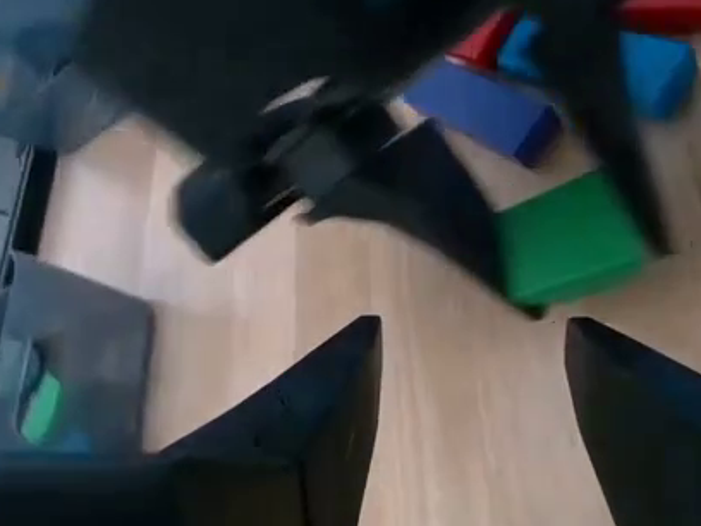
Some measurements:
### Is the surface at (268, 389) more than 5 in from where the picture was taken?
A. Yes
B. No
B. No

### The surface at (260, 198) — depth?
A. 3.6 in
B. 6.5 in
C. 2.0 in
B. 6.5 in

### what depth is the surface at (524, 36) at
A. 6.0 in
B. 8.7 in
B. 8.7 in

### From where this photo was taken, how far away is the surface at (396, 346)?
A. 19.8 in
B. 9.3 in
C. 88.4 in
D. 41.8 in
B. 9.3 in

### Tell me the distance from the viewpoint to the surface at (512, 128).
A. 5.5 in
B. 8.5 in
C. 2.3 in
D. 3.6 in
B. 8.5 in

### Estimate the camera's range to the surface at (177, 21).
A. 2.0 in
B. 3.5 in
B. 3.5 in

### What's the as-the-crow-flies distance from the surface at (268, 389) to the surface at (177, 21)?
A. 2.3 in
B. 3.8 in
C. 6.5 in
A. 2.3 in

